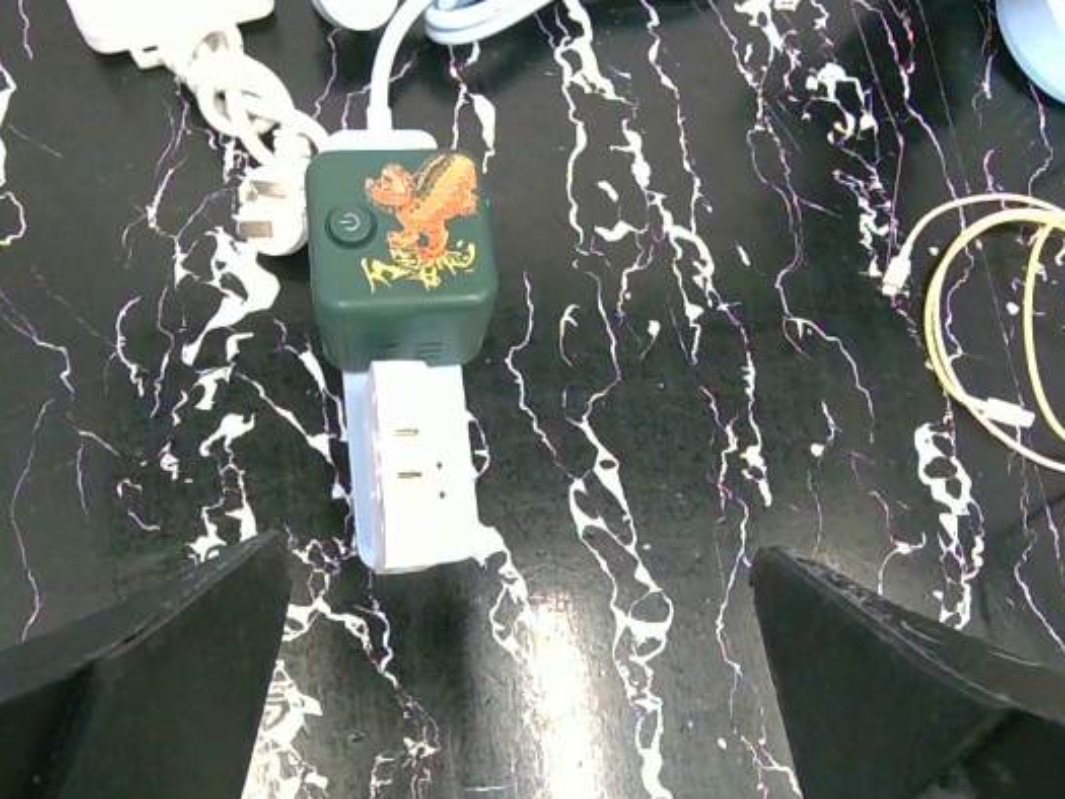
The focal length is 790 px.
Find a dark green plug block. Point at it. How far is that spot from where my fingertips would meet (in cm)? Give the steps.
Where the fingertips would meet: at (526, 560), depth ~ 14.9 cm
Dark green plug block: at (400, 242), depth ~ 24.3 cm
Ahead = object depth - fingertip depth = 24.3 - 14.9 = 9.4 cm
Right of the fingertips ~ -4.0 cm
Down from the fingertips ~ -8.5 cm
Total distance = sqrt(ahead**2 + right**2 + down**2) = sqrt(9.4**2 + (-4.0)**2 + (-8.5)**2) = 13.3 cm
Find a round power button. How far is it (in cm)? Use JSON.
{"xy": [351, 226], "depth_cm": 23.9}
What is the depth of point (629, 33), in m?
0.380
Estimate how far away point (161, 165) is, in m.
0.322
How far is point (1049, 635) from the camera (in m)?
0.354
